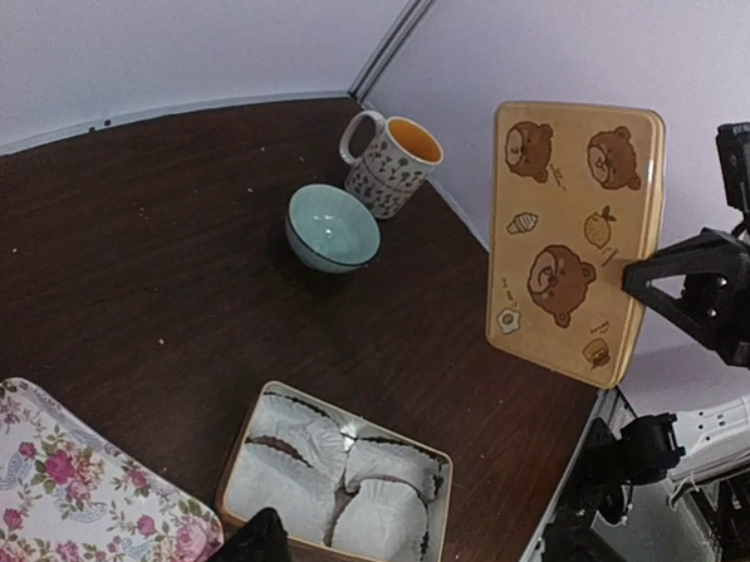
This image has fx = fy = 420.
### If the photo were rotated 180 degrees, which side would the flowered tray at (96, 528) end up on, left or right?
right

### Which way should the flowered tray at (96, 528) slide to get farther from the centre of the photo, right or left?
left

